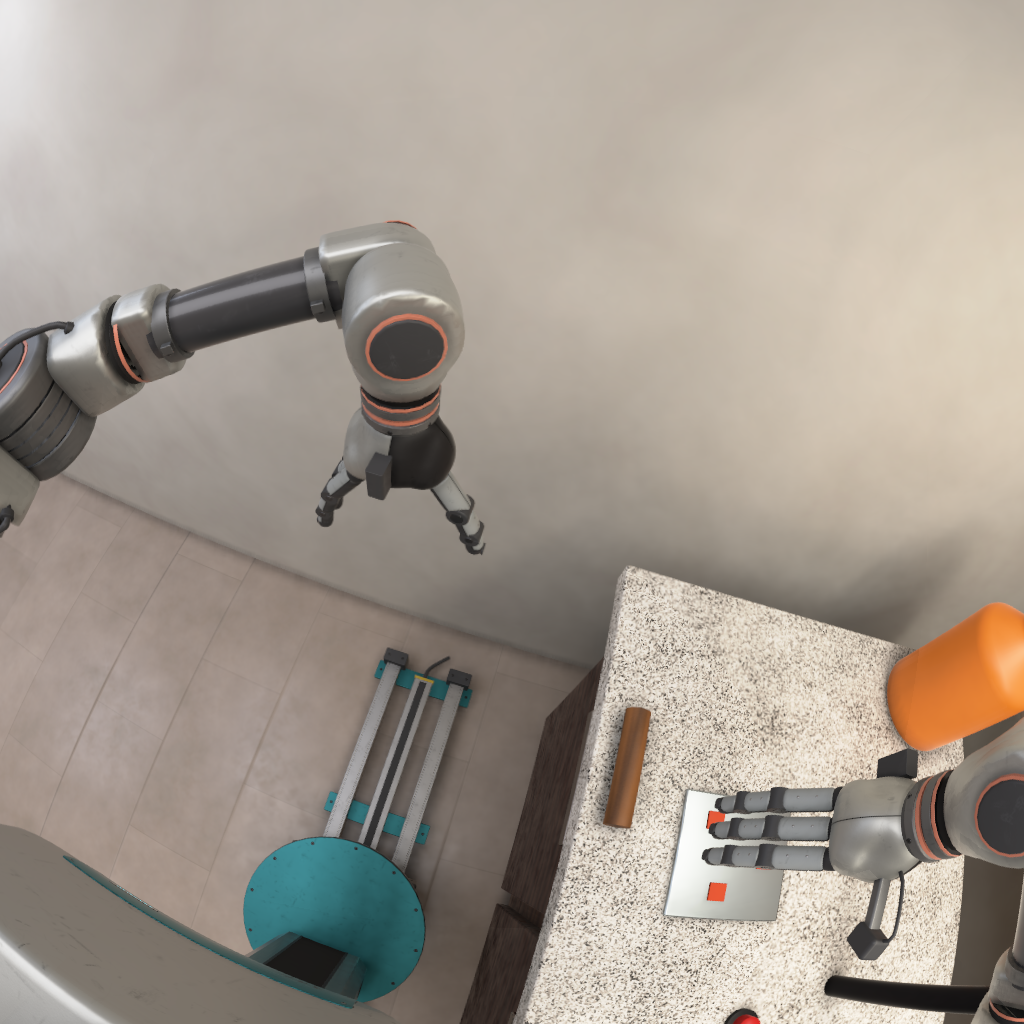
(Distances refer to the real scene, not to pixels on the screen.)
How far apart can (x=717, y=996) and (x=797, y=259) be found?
957mm

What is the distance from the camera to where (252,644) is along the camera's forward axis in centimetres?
150.5

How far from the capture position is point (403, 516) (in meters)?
1.219

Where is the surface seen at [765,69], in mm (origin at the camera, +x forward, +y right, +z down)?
(377, 270, -471)

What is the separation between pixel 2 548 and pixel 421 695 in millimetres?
1867

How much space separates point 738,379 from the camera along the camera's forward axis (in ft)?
2.326

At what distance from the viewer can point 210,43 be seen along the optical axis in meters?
0.438

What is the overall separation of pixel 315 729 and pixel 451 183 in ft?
4.681

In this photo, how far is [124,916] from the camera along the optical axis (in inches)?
8.66

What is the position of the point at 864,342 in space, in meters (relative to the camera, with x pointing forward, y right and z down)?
(0.592, 0.486, -0.234)

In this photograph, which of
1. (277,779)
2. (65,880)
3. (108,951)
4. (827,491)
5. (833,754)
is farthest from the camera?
(277,779)

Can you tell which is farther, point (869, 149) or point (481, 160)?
point (481, 160)

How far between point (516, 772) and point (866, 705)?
39.89 inches

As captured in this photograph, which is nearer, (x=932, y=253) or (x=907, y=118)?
(x=907, y=118)

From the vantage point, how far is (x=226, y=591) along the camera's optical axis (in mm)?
1588

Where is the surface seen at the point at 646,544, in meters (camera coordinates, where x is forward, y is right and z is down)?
(1.068, 0.278, 0.067)

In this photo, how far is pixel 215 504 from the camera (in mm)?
1452

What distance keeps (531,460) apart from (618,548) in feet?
0.959

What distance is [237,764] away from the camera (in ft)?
4.209

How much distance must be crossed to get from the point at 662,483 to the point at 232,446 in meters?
1.003

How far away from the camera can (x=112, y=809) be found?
3.587 ft

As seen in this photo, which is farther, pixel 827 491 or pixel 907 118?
pixel 827 491

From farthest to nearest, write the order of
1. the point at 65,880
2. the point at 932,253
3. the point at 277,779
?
the point at 277,779, the point at 932,253, the point at 65,880
